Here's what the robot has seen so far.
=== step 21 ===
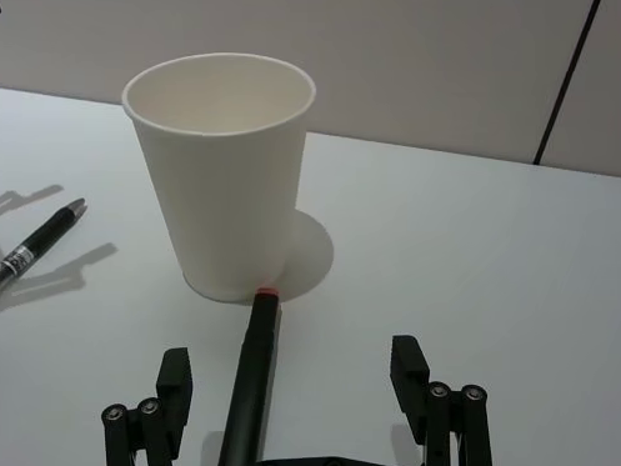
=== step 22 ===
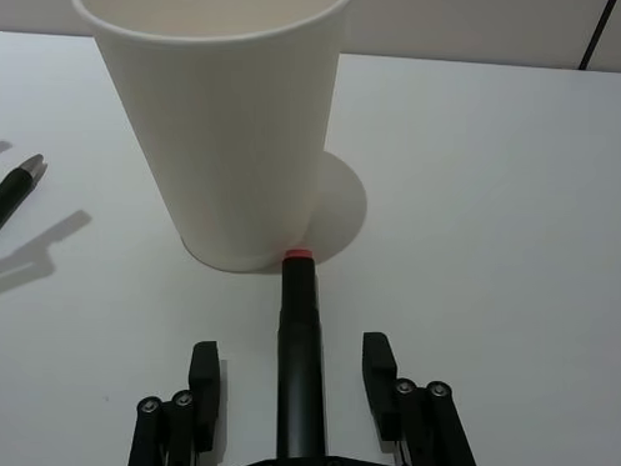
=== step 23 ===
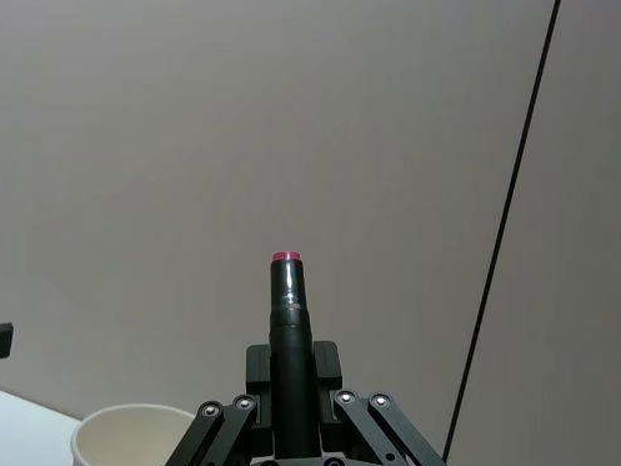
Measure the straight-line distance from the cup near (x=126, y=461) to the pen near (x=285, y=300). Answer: 0.226 metres
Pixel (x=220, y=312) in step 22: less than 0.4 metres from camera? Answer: yes
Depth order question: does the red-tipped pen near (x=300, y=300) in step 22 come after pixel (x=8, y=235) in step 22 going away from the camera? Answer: no
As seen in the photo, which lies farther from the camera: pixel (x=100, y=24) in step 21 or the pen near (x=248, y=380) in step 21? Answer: pixel (x=100, y=24) in step 21
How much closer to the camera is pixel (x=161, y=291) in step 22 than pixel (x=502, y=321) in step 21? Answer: 0.068 metres
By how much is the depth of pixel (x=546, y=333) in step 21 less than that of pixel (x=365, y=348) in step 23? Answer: 0.158 metres
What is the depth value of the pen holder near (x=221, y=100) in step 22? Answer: 0.133 metres
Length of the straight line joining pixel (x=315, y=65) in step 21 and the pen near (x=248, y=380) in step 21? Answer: 0.257 metres
